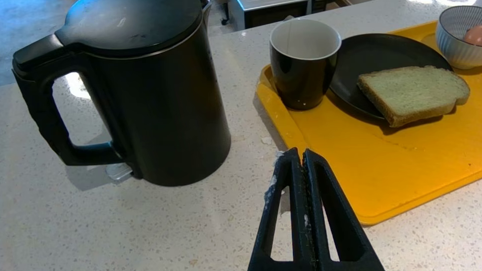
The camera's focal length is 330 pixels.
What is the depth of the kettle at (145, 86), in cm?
28.9
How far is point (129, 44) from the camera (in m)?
0.26
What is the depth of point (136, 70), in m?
0.27
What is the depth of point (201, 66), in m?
0.31
